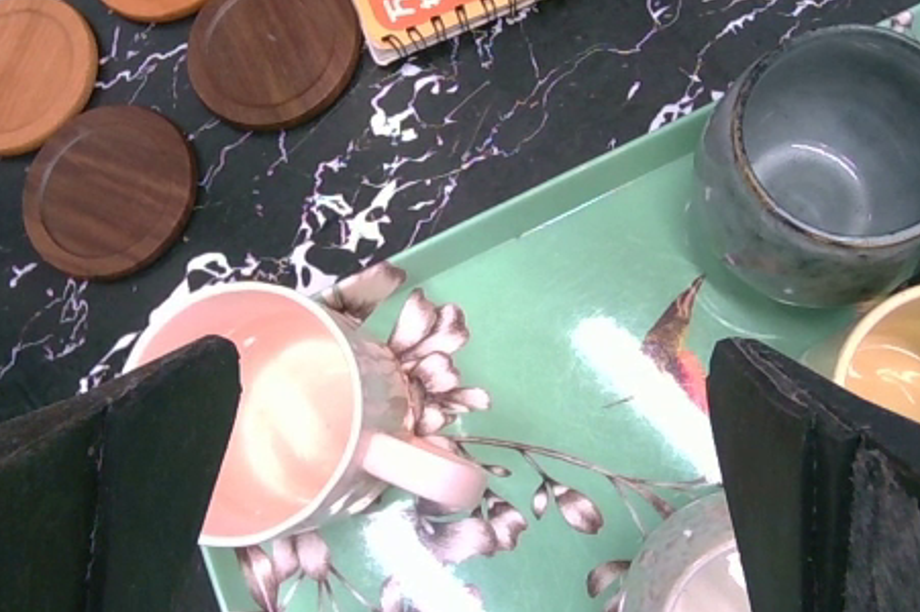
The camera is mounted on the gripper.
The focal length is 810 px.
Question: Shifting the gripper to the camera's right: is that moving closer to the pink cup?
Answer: No.

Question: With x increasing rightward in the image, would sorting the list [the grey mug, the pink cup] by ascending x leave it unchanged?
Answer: No.

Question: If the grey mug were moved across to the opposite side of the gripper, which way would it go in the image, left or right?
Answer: Left.

